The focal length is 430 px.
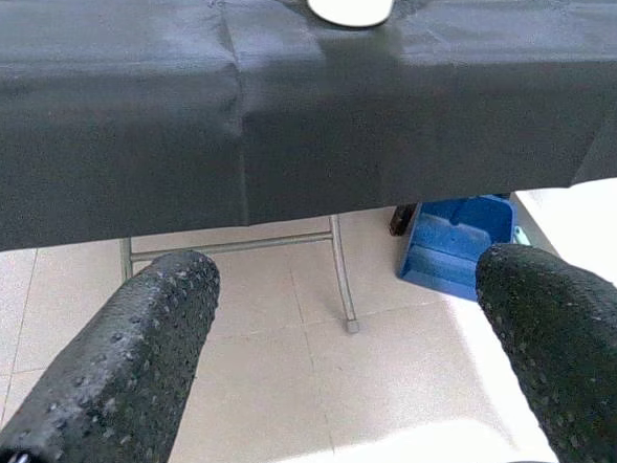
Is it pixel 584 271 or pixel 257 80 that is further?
pixel 257 80

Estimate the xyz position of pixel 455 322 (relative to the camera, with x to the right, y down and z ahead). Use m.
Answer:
(0.310, 0.191, 0.904)

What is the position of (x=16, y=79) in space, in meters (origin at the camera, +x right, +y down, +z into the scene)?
(-0.146, -0.076, 0.220)

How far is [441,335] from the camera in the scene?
887mm

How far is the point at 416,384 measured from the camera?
0.836 metres

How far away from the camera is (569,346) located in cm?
6.8

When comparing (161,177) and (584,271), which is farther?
(161,177)

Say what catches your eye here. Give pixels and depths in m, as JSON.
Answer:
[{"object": "blue bin", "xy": [458, 242], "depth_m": 0.967}]

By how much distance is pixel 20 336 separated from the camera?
857 mm

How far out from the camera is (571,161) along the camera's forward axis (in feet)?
1.127

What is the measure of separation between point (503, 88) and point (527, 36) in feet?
0.145

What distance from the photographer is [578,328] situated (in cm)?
6.7

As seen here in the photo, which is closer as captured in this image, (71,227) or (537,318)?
(537,318)

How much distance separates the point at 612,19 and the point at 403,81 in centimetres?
19.6

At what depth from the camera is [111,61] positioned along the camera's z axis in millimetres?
231

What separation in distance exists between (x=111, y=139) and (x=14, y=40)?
6.9 cm

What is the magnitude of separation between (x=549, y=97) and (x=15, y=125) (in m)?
0.331

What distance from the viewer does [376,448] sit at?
775 millimetres
